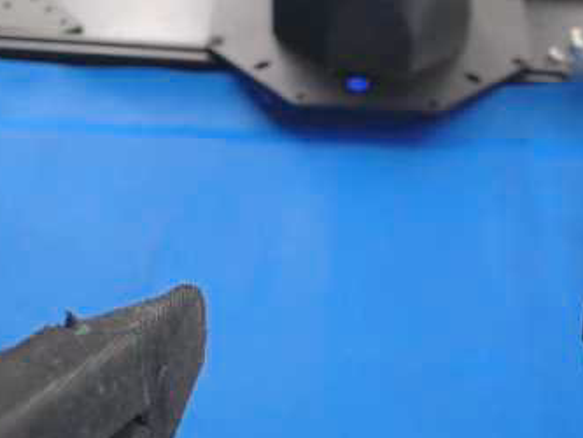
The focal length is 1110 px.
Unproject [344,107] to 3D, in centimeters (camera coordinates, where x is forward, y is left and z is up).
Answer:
(64.3, -3.0, 6.4)

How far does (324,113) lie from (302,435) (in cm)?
23.1

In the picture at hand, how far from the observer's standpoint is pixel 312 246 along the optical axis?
58.5cm

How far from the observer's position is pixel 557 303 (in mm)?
556

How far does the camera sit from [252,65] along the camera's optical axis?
2.196 ft

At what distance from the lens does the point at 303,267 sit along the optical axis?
57.4 centimetres

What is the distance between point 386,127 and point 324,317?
0.16 meters

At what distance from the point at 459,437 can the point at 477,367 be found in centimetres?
4.3

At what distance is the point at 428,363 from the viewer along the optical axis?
1.724 ft

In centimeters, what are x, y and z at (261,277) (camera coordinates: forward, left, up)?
(56.8, 1.5, -3.0)

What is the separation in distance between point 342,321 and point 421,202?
102 mm

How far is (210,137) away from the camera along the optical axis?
2.144 feet

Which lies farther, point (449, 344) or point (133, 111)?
point (133, 111)

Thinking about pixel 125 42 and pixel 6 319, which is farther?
pixel 125 42

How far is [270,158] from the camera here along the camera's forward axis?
2.099 feet

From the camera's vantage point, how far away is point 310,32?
0.67 meters

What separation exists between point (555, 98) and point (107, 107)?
0.875 ft

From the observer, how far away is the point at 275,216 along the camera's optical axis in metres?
0.60

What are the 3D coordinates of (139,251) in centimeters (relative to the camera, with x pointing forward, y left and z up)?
(58.2, 7.8, -1.7)

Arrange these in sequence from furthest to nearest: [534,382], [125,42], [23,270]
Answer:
[125,42], [23,270], [534,382]

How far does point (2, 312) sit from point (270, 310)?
12.9 centimetres

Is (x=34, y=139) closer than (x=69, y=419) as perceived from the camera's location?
No

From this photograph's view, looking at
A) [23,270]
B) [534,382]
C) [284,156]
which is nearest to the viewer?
[534,382]
